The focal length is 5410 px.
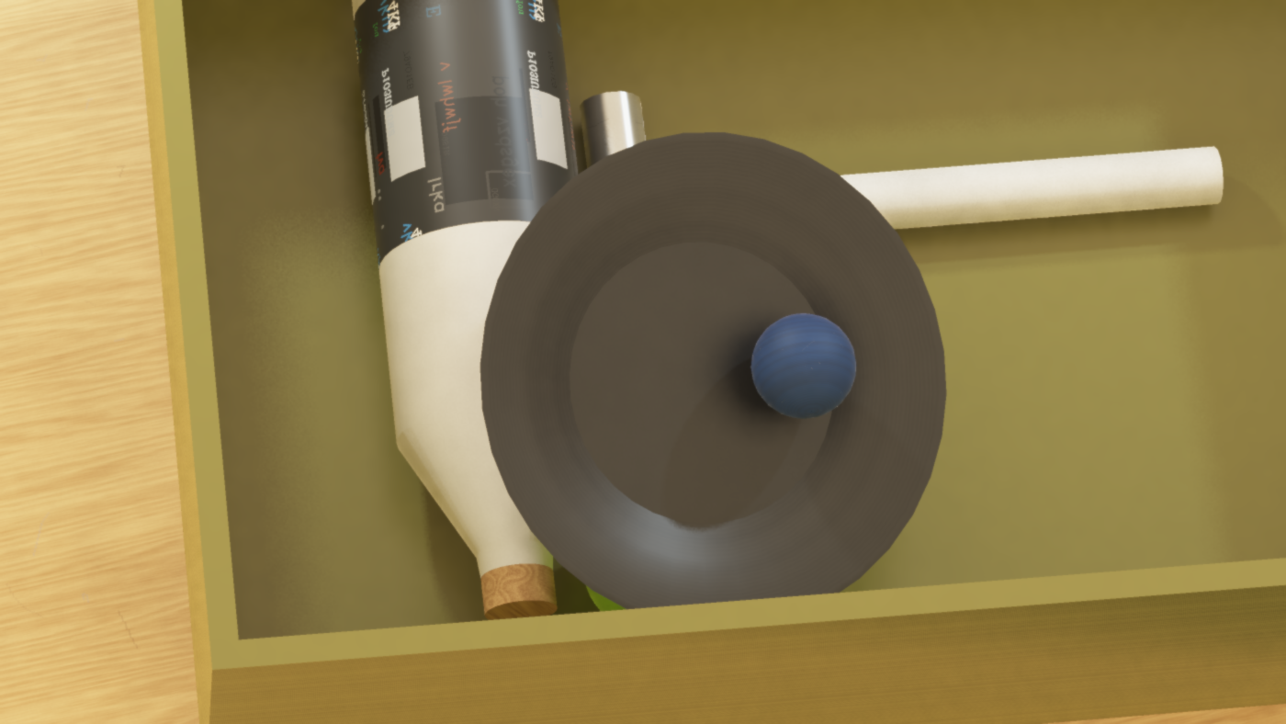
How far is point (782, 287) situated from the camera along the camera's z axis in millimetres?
2225

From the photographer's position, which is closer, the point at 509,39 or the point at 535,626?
the point at 535,626

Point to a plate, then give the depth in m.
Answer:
(671, 392), 2.205 m

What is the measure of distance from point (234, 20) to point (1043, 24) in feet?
1.17

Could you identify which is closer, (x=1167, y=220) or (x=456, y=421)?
(x=456, y=421)

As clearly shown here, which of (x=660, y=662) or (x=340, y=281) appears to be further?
(x=340, y=281)

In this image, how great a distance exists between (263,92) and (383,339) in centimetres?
12.5

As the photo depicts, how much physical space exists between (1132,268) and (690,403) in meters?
0.25

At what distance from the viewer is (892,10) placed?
2387mm

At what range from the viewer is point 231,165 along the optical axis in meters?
2.33

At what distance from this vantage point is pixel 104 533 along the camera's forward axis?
227.2cm

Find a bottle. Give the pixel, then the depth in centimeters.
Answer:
(453, 235), 223.9 centimeters

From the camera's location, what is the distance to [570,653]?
2111mm

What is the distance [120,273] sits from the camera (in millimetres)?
2314

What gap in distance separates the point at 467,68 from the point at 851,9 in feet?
0.68

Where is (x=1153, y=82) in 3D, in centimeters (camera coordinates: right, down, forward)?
(22.5, -12.3, 238.7)

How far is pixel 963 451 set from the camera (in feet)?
7.60

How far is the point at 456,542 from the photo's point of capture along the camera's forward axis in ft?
7.49

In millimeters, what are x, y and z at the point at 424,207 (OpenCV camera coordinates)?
(-91, -64, 2248)
